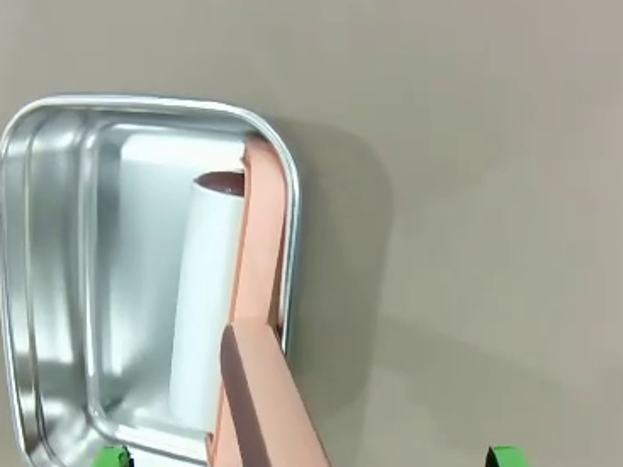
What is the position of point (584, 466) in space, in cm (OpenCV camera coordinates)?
(13.1, 10.8, 25.8)

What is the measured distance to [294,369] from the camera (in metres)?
0.280

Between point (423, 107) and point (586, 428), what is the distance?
0.534ft

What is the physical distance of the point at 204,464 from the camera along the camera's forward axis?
0.287m

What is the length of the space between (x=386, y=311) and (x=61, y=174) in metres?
0.159

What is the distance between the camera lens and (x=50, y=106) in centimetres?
21.9

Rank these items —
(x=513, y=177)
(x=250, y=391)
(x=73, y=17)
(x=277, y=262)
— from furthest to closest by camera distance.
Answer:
(x=73, y=17), (x=513, y=177), (x=277, y=262), (x=250, y=391)

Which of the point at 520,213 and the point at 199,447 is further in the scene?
the point at 199,447

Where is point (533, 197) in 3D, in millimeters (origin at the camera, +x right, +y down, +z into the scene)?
(92, -16, 243)

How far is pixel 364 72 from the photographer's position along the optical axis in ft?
0.819

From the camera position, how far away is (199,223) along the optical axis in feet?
0.750

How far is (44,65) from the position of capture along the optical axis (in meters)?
0.280

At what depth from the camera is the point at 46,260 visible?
10.44 inches

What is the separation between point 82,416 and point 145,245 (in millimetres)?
98

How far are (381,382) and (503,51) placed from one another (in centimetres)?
15.5

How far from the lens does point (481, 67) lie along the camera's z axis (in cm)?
23.9

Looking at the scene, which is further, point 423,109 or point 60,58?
point 60,58

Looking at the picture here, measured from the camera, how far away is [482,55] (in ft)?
0.779

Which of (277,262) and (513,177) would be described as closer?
(277,262)

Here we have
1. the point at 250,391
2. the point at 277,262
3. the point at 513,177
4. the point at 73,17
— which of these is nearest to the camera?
the point at 250,391

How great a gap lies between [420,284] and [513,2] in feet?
0.413

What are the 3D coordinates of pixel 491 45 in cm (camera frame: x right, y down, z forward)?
(7.2, -7.8, 23.6)

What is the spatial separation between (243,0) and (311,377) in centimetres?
17.3
